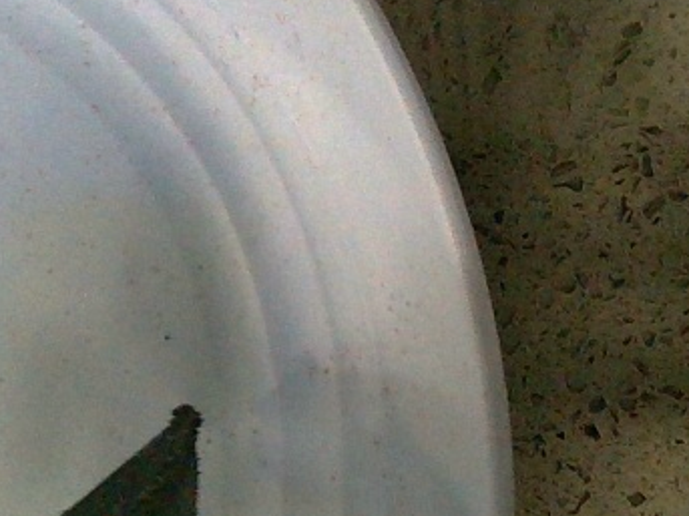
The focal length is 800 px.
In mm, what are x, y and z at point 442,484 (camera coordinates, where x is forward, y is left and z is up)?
(81, -10, -23)

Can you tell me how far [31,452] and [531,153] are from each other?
0.08 m

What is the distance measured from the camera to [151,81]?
10.2 centimetres

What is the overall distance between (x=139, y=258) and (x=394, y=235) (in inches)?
1.51

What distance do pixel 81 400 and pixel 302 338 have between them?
32 millimetres

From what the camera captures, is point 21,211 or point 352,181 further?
point 21,211

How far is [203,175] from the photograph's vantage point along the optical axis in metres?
0.10

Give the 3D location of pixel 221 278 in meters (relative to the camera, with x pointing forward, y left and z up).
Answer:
(0.102, 0.015, -0.003)

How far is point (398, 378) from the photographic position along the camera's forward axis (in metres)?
0.09

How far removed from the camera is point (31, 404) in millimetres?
107

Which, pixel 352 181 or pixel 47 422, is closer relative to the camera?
pixel 352 181

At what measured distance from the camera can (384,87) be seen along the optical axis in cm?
8.4

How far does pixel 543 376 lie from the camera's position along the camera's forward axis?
0.10 metres

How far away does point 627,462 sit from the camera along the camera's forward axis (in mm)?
100

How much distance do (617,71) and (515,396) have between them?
44mm

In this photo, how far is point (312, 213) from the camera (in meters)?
0.09

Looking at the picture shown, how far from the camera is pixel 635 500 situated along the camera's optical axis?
0.326 ft

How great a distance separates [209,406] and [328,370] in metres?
0.02

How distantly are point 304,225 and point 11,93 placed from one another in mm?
47

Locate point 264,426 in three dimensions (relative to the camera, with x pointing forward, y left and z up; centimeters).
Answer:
(9.9, 1.0, -2.1)

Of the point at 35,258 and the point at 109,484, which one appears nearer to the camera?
the point at 109,484
